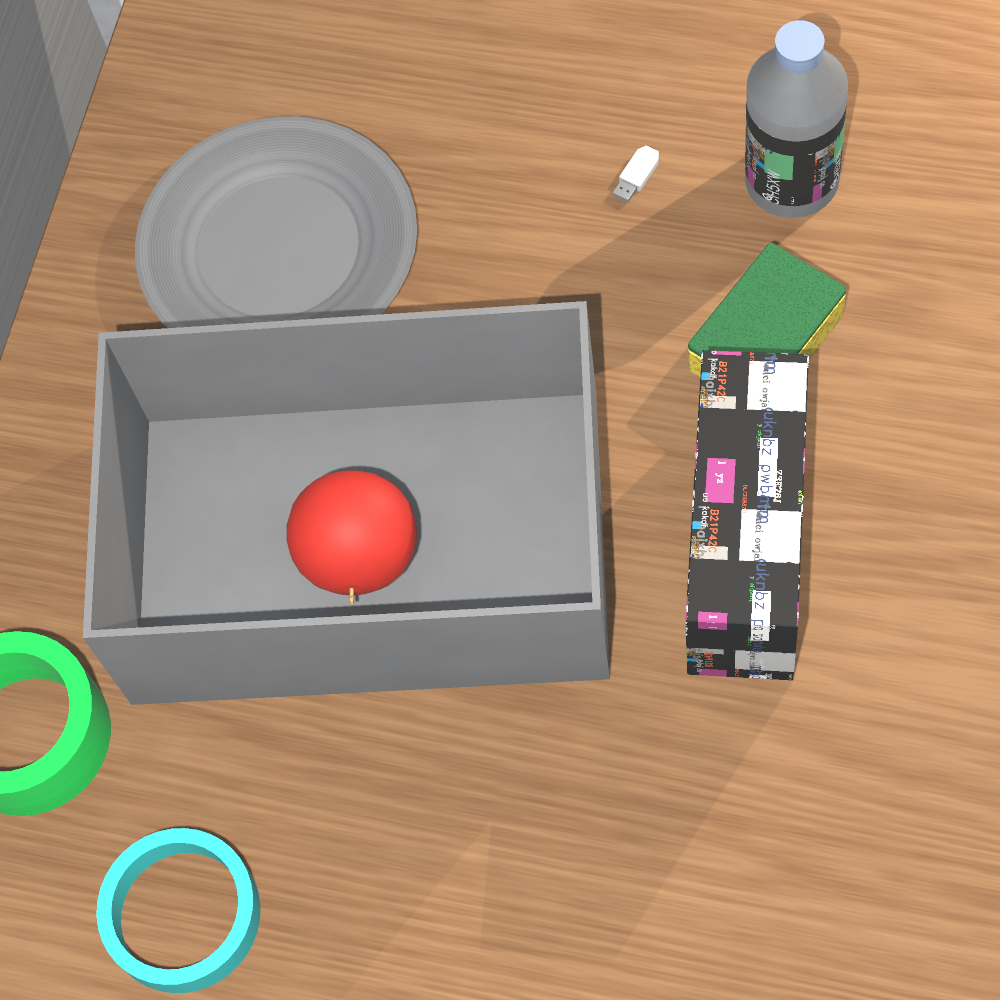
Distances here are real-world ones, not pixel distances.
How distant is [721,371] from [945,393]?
175 mm

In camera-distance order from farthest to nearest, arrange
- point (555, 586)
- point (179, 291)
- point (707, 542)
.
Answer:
point (179, 291)
point (555, 586)
point (707, 542)

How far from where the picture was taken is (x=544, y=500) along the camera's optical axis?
4.772 feet

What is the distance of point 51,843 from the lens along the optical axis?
1394 millimetres

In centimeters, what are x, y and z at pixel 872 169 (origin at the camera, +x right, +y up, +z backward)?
(25.1, 22.3, -153.5)

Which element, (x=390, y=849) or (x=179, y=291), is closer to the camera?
(x=390, y=849)

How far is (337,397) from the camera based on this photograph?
1.477 metres

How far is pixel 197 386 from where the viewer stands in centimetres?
145.7

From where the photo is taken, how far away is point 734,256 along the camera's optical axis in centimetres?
151.8

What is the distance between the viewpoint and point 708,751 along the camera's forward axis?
138.1cm

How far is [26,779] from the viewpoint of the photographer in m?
1.361

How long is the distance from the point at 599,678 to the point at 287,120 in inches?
18.10

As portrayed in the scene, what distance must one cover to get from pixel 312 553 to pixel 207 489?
13.0cm

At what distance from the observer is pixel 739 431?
4.467ft

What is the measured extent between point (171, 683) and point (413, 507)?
0.193 meters

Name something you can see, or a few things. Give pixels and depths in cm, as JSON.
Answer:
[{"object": "plug", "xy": [636, 173], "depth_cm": 154.2}]

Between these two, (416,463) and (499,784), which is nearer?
(499,784)

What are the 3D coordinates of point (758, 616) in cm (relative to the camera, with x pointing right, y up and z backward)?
(14.9, -6.7, -131.3)
